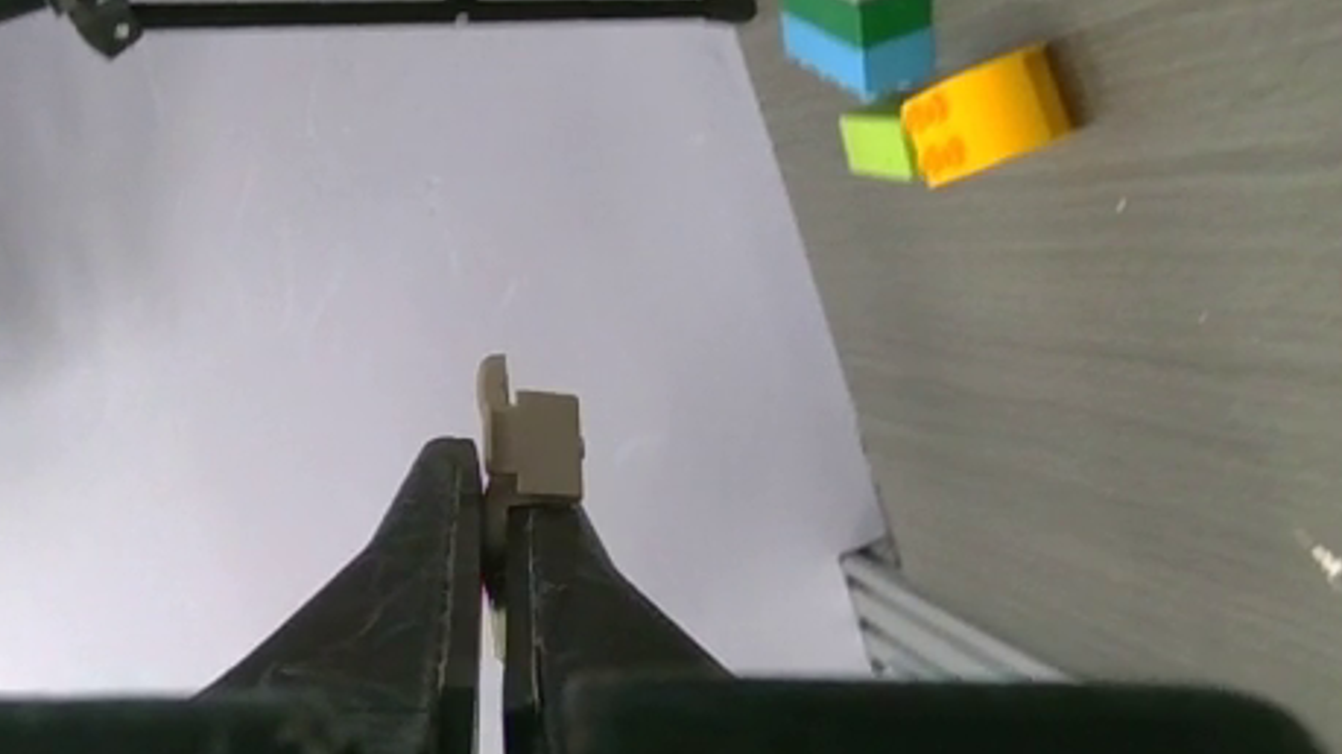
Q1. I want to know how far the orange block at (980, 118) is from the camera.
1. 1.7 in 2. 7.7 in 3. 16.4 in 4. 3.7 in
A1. 3

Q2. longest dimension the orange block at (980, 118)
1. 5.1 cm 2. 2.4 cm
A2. 1

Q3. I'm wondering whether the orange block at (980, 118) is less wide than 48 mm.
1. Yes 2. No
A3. 1

